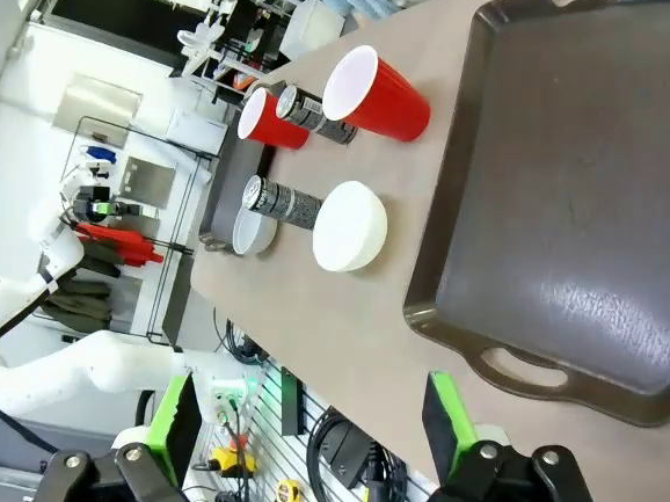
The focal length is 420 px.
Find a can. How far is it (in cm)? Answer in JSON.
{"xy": [297, 107], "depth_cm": 55.1}
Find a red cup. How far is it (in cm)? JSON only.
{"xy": [366, 95], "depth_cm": 41.7}
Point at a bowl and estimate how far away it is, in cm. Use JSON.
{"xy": [349, 234], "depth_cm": 48.7}
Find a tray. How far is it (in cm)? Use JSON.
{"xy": [543, 266], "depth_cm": 31.7}
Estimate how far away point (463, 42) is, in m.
0.45
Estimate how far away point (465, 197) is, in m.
0.41
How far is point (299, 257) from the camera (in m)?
0.66
